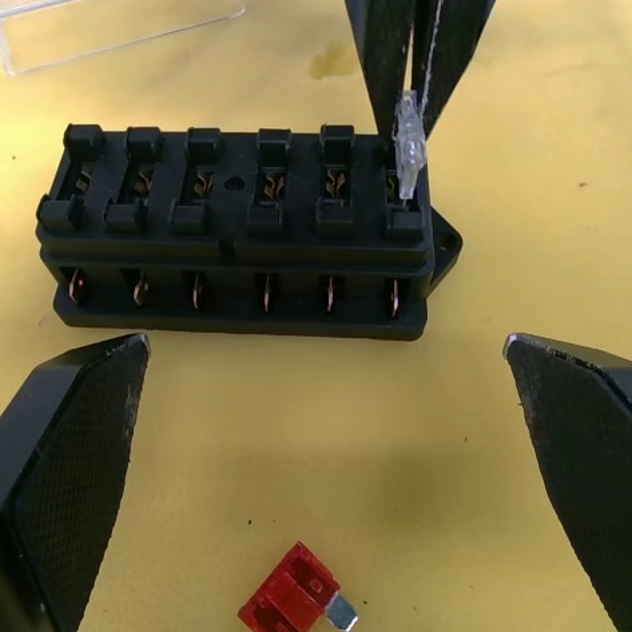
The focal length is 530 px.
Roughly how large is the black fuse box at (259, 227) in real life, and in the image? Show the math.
Actual size ≈ 11.1 cm
Edge pixels: (38, 219), (459, 236)
Apparent size = √((459 - 38)² + (236 - 219)²) = 421 px
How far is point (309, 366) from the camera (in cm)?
14.3
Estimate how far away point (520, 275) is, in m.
0.151
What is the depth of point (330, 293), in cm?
13.5
